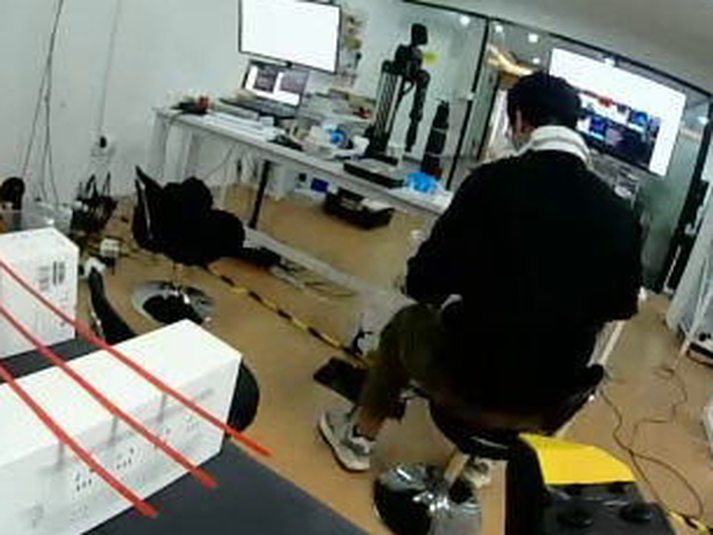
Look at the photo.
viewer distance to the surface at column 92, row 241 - 2.3 m
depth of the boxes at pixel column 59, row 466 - 0.2 m
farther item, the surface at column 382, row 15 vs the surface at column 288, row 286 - the surface at column 382, row 15
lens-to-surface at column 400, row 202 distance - 1.8 m
